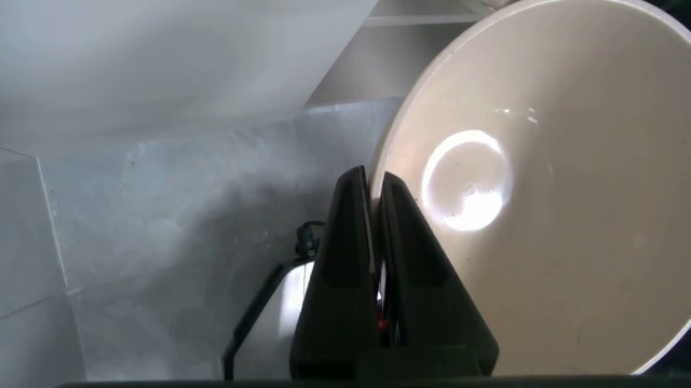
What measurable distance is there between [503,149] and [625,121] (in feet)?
0.161

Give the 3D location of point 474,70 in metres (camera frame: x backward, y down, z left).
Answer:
(-0.138, -0.051, -0.051)

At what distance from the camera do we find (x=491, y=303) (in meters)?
0.157

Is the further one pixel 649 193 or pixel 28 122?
pixel 28 122

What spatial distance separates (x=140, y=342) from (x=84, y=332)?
89 millimetres

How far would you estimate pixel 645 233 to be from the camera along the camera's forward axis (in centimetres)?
15.1

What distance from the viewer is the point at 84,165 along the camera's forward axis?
1.959ft

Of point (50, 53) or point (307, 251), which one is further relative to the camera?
point (307, 251)

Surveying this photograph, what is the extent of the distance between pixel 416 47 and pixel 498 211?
0.496 meters

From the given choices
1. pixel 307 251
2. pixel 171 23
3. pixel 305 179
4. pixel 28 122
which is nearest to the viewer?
pixel 171 23

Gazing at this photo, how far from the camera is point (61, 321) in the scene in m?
0.553

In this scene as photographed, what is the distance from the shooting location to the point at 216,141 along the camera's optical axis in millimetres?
679

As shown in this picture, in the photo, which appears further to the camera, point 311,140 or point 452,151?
point 311,140

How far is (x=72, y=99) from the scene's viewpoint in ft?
1.118

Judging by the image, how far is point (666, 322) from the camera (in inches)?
5.32

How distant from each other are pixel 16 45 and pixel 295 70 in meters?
0.236

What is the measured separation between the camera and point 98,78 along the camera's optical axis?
312mm

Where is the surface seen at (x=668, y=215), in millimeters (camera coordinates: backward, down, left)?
(-145, 7, -136)

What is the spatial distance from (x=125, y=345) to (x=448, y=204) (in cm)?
67.7

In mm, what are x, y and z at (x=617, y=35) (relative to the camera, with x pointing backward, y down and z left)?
(-126, -60, -99)

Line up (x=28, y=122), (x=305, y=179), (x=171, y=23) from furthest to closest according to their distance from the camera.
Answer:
(x=305, y=179), (x=28, y=122), (x=171, y=23)

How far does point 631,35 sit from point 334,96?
0.467 metres

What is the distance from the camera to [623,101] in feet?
0.475
